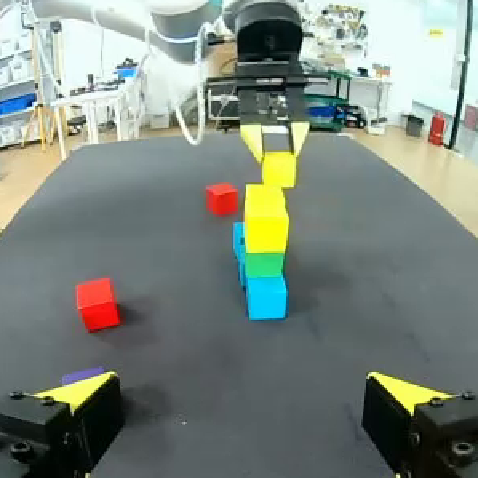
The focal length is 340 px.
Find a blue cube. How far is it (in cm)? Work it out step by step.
Pixel: (264, 291)
Opposite edges: (246, 298), (286, 298)
Apparent span = 286 − 246 = 40 px
Actual span ≈ 3.2 cm
Distance = focal length × actual span ÷ apparent span = 340 × 3.2 ÷ 40 = 27.2 cm
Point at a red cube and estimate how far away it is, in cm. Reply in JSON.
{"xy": [96, 304], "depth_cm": 24.6}
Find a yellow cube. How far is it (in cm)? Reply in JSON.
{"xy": [278, 163], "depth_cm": 33.0}
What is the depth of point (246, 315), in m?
0.286
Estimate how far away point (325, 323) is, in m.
0.280
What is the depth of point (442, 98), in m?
3.805
